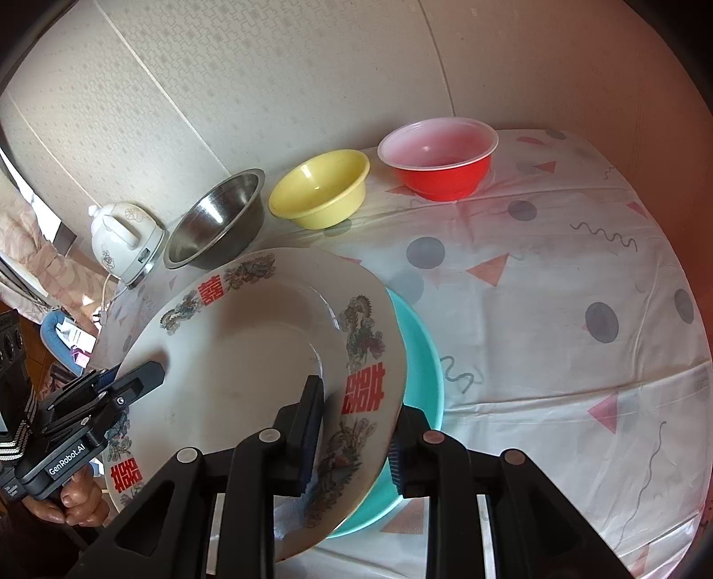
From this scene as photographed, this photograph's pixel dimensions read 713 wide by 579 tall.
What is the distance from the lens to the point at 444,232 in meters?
0.215

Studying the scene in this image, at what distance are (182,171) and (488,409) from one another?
586 millimetres

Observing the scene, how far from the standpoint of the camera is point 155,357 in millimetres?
161

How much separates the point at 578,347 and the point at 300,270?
0.184 m

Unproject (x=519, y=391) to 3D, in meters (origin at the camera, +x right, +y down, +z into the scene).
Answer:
(0.102, 0.049, 0.138)

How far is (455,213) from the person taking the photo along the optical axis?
22.2cm

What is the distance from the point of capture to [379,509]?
12.5cm

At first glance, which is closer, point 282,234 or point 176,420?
point 176,420

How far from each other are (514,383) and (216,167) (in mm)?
535

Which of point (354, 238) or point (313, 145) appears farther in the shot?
point (313, 145)

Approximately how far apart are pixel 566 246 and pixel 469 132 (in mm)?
148

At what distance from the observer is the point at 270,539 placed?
1.72 inches

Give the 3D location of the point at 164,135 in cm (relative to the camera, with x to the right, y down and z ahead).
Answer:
(-33.5, -31.5, 32.9)

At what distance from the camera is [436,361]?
157 mm

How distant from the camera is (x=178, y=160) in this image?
1.255 feet

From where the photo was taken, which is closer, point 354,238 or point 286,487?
point 286,487

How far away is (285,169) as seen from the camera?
1.308ft

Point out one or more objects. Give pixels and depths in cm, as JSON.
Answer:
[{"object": "white kettle", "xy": [123, 240], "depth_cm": 37.7}, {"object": "red bowl", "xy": [439, 155], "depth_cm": 25.4}, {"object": "yellow bowl", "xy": [318, 192], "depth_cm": 30.6}, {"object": "teal plate", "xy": [421, 356], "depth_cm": 16.5}, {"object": "steel bowl", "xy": [214, 223], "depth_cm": 36.9}]
